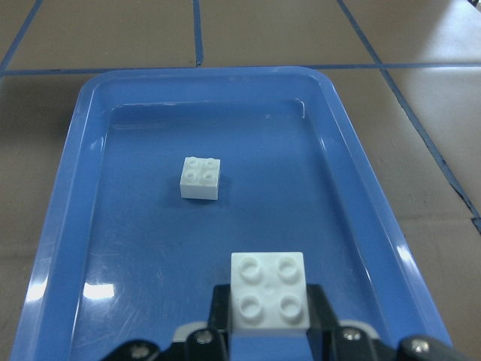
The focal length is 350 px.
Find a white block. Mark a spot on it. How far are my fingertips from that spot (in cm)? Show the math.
Where the fingertips would meet: pixel (268, 308), depth: about 16.0 cm
White block: pixel (199, 178), depth: about 29.9 cm
Ahead = object depth - fingertip depth = 29.9 - 16.0 = 13.9 cm
Right of the fingertips: about -5.0 cm
Down from the fingertips: about -6.0 cm
Total distance = sqrt(ahead^2 + right^2 + down^2) = sqrt(13.9^2 + (-5.0)^2 + (-6.0)^2) = 15.9 cm
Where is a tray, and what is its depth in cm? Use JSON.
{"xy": [132, 256], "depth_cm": 27.2}
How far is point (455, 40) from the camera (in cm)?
52.1
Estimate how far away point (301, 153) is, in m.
0.35
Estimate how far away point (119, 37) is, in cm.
48.2
